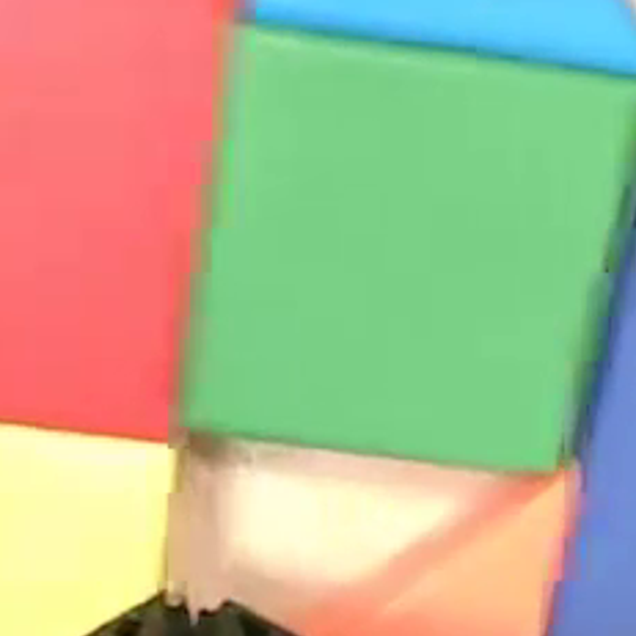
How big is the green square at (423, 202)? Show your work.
Real span ≈ 3.7 cm
Opposite edges: (388, 453), (445, 52)
Apparent span = √((445 − 388)² + (453 − 52)²) = 405 px
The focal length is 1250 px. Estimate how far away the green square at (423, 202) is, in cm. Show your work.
Distance from the camera = focal length × real span / apparent span = 1250 × 3.7 / 405 = 11.4 cm
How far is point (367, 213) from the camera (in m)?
0.11
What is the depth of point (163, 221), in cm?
11.4
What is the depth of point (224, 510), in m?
0.13
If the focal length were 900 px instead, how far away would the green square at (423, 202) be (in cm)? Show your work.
Distance from the camera = focal length × real span / apparent span = 900 × 3.7 / 405 = 8.2 cm
